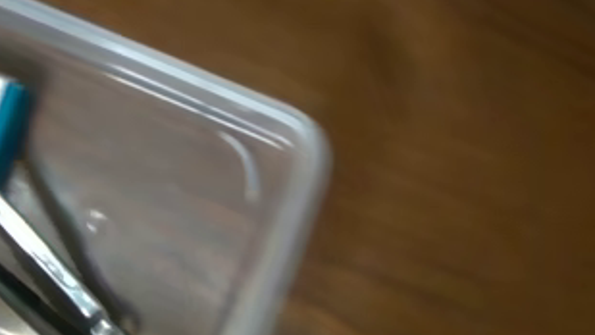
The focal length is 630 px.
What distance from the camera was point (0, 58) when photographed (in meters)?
0.34

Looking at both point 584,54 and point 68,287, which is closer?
point 68,287

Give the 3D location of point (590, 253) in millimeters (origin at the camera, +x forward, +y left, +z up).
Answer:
(349, -157, -47)

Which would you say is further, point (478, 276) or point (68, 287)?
point (478, 276)

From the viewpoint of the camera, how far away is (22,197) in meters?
0.34

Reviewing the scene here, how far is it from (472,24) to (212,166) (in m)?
0.16

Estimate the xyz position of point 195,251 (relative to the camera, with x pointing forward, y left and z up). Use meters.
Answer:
(0.341, 0.057, -0.047)

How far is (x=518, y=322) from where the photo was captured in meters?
0.35

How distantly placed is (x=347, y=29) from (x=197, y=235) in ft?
0.45

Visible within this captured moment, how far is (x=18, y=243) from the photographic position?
12.62 inches

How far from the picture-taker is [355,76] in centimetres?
34.4

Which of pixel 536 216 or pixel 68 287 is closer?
pixel 68 287

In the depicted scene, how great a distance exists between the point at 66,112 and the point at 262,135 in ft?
0.36

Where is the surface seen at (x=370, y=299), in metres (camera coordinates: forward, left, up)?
(0.346, -0.040, -0.073)

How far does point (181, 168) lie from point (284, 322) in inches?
4.04

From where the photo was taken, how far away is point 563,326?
0.35 m

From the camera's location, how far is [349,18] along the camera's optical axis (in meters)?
0.34

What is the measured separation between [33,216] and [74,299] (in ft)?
0.17

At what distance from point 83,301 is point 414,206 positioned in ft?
0.62

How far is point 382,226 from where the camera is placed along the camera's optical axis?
346mm

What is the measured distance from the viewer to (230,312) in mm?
342
